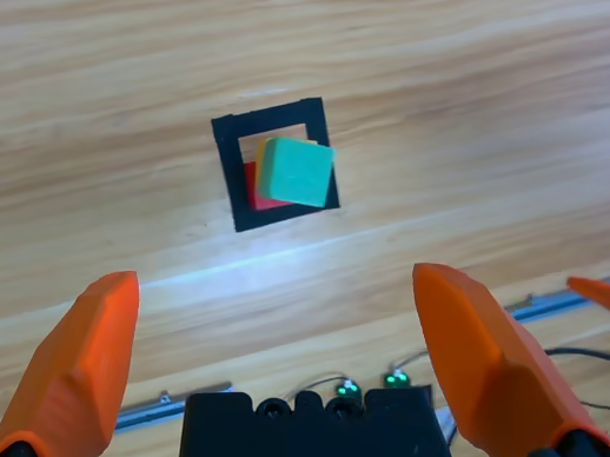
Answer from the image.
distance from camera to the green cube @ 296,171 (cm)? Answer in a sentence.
The distance between the lens and the green cube @ 296,171 is 34.1 centimeters.
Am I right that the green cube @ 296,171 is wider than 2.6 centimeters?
yes
